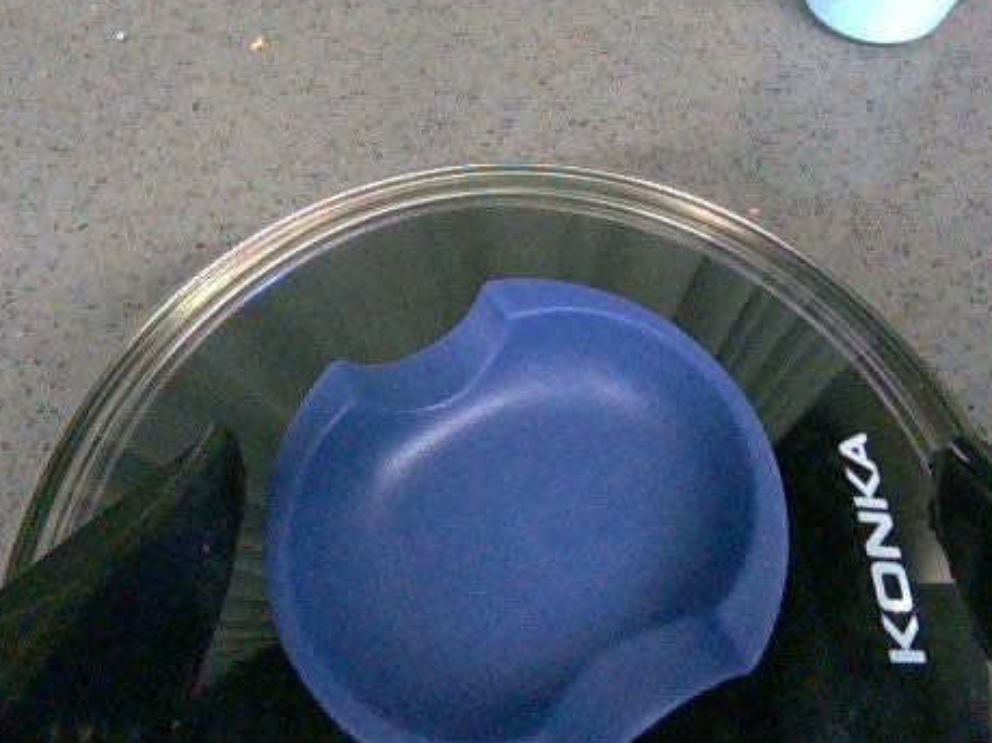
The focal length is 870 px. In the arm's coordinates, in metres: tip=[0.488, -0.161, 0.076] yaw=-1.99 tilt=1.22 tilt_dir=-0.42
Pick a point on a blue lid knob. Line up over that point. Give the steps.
Blue lid knob: at (526, 530)
Spot straight below the gripper: (575, 473)
Offset right in the image ≈ -0.007 m
Offset up in the image ≈ -0.006 m
Image right, in the arm's axes = (cos(yaw), sin(yaw)) = (cos(-1.99), sin(-1.99)) = (-0.407, -0.913)
Image up, in the arm's axes = (-sin(yaw), cos(yaw)) = (0.913, -0.407)
Move = offset right × image right + offset up × image up = -0.007 × (-0.407, -0.913) + (-0.006) × (0.913, -0.407) = (-0.003, 0.009) m
Target = tip + move = (0.488, -0.161) + (-0.003, 0.009) = (0.485, -0.152) m
Distance to move = √((-0.003)² + 0.009²) = 0.009 m
Lined up before moving (within 0.02 m)? 0.009 < 0.02, so yes
